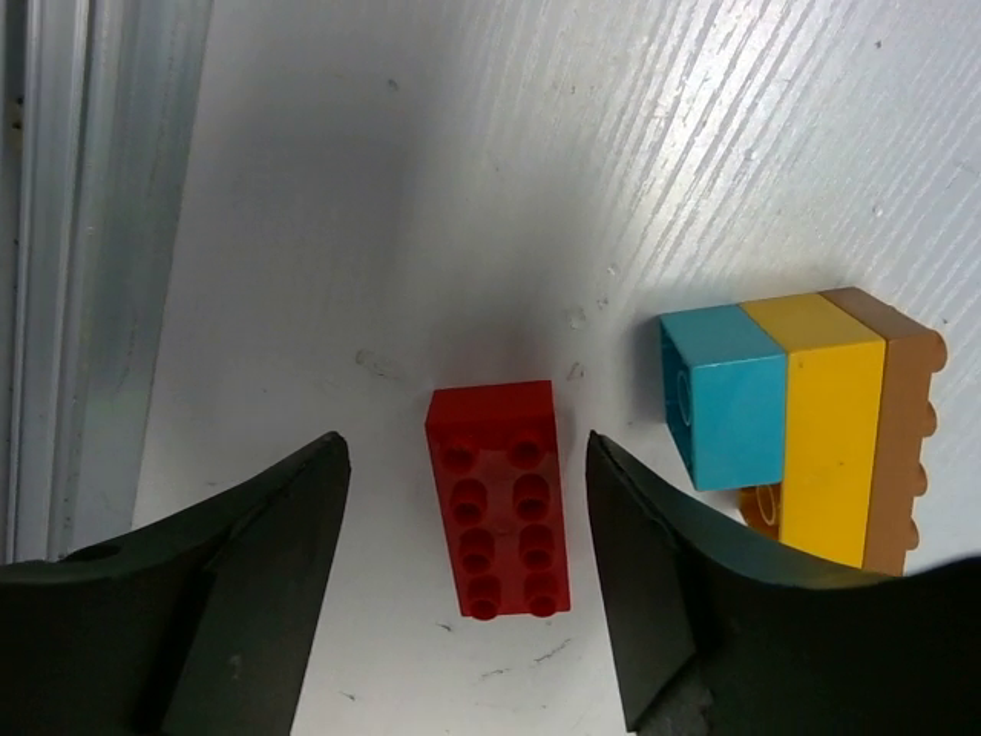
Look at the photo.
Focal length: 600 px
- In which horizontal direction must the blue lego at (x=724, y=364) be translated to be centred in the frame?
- Left.
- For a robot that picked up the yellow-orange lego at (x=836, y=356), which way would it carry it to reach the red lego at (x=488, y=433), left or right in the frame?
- Left.
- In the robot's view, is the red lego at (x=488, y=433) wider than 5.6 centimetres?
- No.
